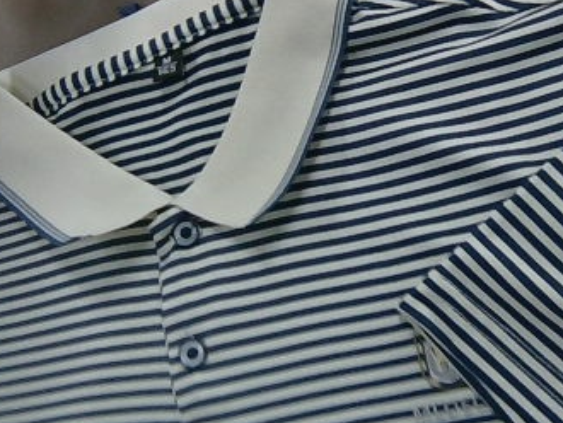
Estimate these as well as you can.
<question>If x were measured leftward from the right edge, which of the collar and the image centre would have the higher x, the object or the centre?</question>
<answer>the object</answer>
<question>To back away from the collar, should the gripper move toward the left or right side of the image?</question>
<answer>right</answer>
